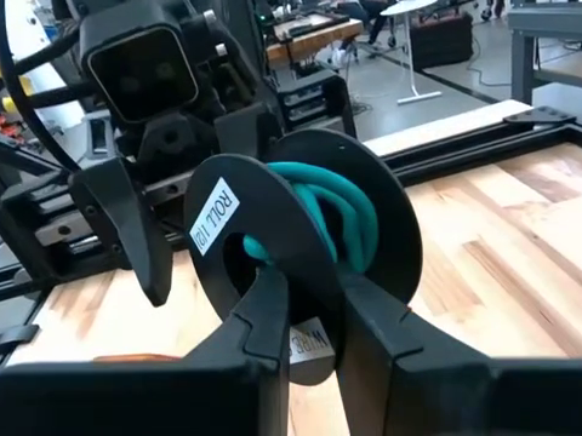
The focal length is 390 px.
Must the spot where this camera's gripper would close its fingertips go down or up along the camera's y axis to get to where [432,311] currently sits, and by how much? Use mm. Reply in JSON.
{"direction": "down", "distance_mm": 63}

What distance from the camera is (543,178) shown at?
470mm

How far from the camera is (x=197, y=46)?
190 mm

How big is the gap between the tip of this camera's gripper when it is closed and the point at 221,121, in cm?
9.9

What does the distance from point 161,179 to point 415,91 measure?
3463 mm

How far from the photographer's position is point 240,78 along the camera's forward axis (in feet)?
0.702

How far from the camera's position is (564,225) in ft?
1.298

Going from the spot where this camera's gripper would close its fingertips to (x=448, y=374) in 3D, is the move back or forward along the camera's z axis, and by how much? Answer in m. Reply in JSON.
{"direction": "back", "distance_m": 0.062}

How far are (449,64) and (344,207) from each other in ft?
13.787

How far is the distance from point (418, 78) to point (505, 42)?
1013 millimetres

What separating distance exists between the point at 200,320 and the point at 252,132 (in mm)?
283

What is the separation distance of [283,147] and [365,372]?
7.3 centimetres

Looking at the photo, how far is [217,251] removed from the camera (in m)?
0.118

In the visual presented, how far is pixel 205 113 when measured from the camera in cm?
20.2

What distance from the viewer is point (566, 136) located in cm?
52.1

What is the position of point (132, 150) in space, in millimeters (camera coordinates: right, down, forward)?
(-83, -35, 200)

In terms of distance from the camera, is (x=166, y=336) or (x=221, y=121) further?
(x=166, y=336)

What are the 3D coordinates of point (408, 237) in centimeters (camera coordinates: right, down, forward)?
(3.1, 0.5, 10.6)

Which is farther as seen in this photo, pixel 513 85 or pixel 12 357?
pixel 513 85

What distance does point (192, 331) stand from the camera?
39.7 centimetres

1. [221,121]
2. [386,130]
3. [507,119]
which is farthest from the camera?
[386,130]

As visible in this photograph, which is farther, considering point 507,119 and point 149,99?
point 507,119

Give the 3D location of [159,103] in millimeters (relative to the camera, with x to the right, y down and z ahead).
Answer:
(-67, -58, 194)

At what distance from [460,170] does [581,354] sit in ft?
0.959

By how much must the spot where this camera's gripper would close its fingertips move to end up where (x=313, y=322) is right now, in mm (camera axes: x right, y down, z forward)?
(2, 7, -16)

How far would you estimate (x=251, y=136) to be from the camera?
0.579 ft

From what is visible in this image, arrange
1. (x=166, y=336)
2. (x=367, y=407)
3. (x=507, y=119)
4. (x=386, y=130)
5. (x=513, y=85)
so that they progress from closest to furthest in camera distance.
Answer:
(x=367, y=407) < (x=166, y=336) < (x=507, y=119) < (x=513, y=85) < (x=386, y=130)
